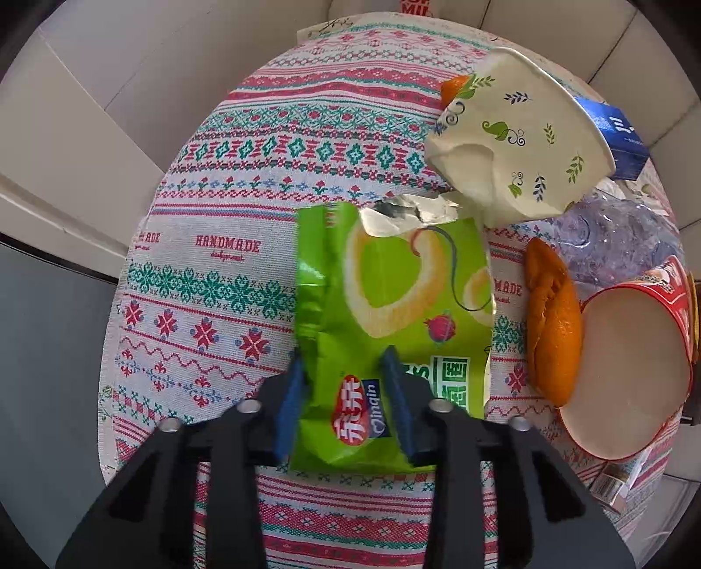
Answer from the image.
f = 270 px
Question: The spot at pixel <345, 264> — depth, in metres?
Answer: 0.10 m

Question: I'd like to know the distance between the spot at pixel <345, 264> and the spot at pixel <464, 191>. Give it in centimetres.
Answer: 6 cm

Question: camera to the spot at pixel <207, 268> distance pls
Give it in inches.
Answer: 5 in

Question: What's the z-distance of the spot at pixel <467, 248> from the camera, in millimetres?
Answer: 103 mm

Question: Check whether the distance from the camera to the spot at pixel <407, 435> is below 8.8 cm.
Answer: Yes

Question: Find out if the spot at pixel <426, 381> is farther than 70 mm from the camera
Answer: Yes

